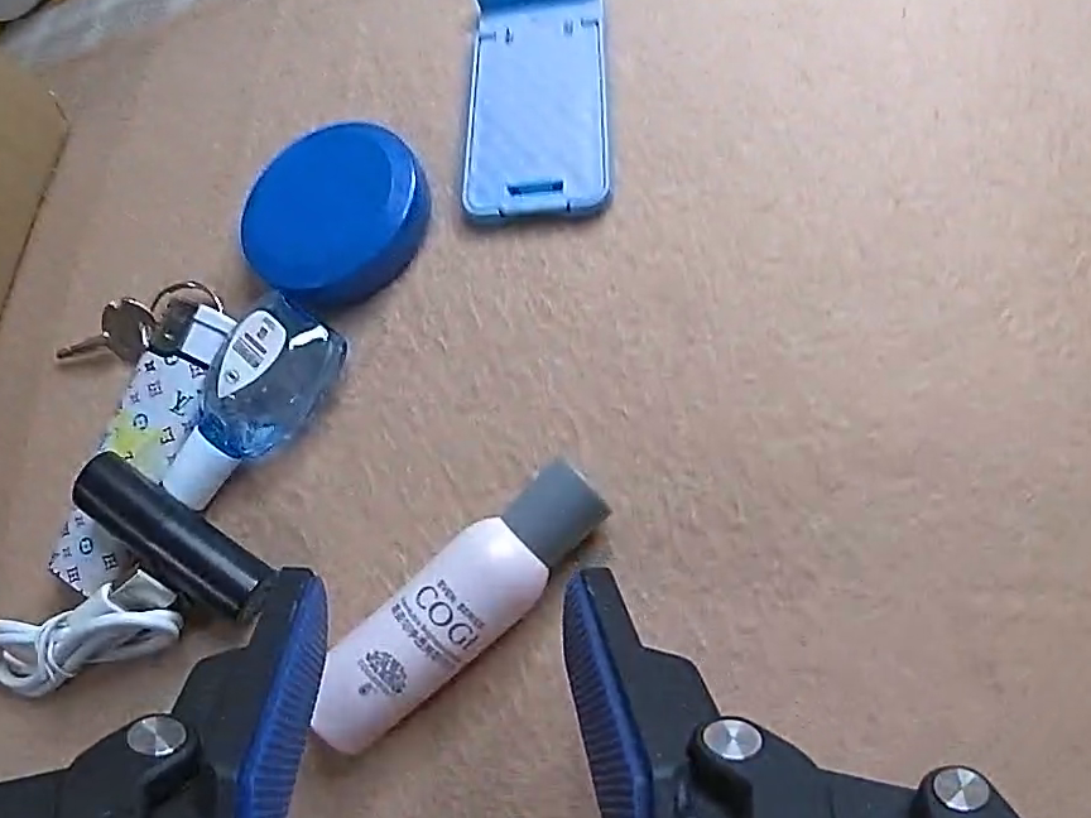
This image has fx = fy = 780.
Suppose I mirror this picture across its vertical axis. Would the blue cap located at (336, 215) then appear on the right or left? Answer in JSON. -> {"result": "right"}
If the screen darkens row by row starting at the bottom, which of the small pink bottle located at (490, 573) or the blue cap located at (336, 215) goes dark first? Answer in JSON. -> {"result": "the small pink bottle"}
